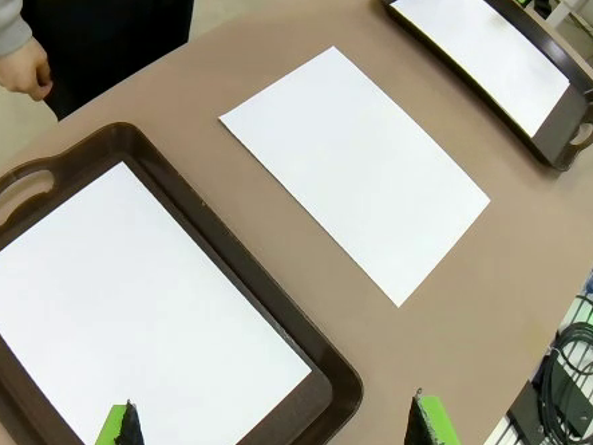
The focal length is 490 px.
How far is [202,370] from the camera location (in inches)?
17.24

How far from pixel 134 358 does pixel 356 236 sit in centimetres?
27.1

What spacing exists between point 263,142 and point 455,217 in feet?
0.831

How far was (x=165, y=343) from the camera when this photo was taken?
43.8 cm

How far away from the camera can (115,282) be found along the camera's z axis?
44.7 centimetres

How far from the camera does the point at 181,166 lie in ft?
1.700

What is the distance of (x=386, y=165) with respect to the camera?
586 mm

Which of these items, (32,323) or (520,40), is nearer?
(32,323)

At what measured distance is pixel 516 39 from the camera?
0.758 meters

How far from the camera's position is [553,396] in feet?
2.204

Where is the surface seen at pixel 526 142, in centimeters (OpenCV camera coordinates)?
(33.8, -12.1, 65.4)

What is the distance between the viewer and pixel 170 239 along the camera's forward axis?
0.478 m

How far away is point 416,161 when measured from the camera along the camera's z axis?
23.67 inches

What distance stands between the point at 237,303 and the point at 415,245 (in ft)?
0.725

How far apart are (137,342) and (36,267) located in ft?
0.422

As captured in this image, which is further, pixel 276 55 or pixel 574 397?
pixel 574 397

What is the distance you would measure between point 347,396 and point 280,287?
0.414ft

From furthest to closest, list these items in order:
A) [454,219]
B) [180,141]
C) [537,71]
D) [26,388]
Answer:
[537,71], [454,219], [180,141], [26,388]

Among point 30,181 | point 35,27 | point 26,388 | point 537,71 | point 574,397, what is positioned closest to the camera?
point 26,388

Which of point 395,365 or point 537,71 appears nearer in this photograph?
point 395,365

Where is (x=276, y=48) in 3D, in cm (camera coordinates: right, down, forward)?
(-2.4, -23.0, 61.5)

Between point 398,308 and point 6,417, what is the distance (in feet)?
1.370

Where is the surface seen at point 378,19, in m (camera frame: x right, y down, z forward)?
(0.126, -0.309, 0.689)
